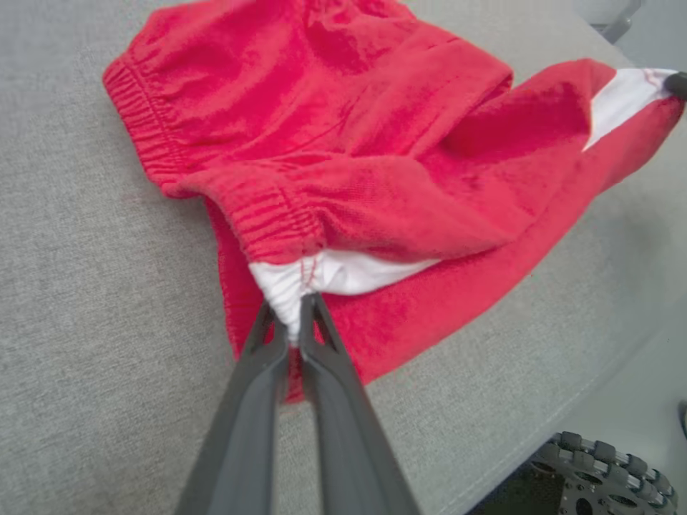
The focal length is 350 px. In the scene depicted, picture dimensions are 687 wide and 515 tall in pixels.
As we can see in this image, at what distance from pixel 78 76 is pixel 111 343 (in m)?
0.149

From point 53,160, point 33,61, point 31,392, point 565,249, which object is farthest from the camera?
point 565,249

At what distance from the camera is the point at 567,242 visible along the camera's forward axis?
264 mm

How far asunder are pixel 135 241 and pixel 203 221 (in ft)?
0.105

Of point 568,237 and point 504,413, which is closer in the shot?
point 504,413

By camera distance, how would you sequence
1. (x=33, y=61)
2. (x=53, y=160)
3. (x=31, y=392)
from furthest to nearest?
(x=33, y=61), (x=53, y=160), (x=31, y=392)

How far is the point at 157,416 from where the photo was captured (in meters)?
0.127

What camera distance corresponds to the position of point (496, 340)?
0.662 feet

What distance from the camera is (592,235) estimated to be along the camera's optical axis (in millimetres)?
277

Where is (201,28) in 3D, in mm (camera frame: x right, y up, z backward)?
(-68, 111, -165)

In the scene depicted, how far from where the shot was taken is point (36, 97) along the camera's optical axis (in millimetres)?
159

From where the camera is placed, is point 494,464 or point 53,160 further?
point 494,464

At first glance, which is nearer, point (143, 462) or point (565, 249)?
point (143, 462)

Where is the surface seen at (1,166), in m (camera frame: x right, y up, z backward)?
(-0.152, 0.042, -0.138)

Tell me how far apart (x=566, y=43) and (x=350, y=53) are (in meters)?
0.375

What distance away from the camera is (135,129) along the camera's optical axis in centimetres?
15.1

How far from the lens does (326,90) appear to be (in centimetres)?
20.6

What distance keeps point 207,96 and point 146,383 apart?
137 mm

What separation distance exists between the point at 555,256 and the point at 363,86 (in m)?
0.170

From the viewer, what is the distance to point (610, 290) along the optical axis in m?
0.255

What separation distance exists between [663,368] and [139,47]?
2.893 ft

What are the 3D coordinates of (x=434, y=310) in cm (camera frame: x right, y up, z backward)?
(3.7, -2.2, -14.8)

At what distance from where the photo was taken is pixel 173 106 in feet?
0.518
